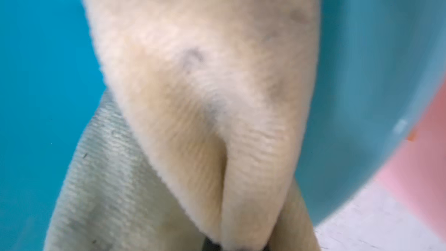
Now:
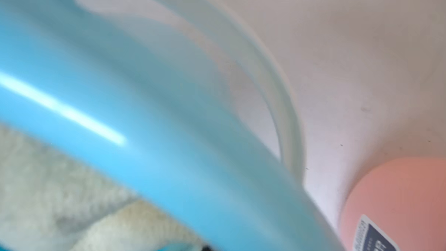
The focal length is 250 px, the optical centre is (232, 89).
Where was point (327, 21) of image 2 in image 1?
out of view
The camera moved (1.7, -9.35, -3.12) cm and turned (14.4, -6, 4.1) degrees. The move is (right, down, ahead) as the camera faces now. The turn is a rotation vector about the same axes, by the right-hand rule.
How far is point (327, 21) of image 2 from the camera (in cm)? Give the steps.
Match in image 1: out of view, so can't triangulate
Depth ≈ 32.5 cm
